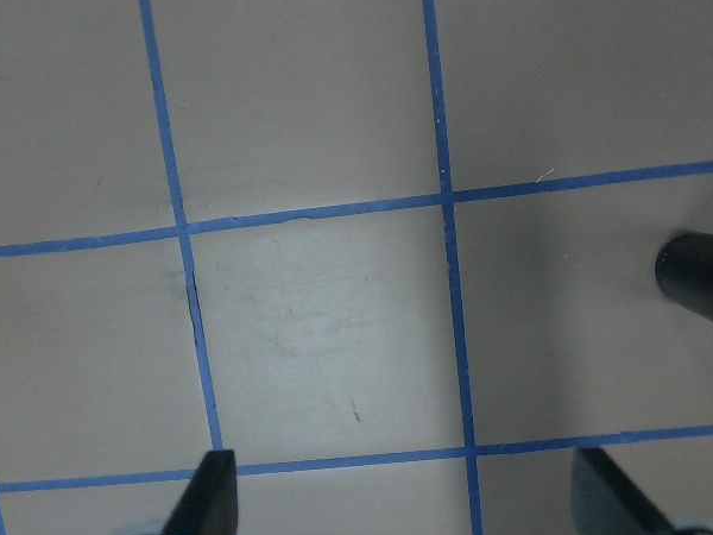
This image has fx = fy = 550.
more distant of point x=25, y=452 / point x=672, y=262: Point x=25, y=452.
point x=525, y=235 distance from viewpoint: 48.3 centimetres.
camera range to point x=527, y=231: 48.2 centimetres.
depth to point x=588, y=522: 13.5 centimetres.
3D distance between point x=25, y=452 and point x=588, y=522: 57.8 centimetres.
point x=530, y=390 distance from viewpoint: 50.6 centimetres.
point x=309, y=422 depth (from camera): 52.5 centimetres.
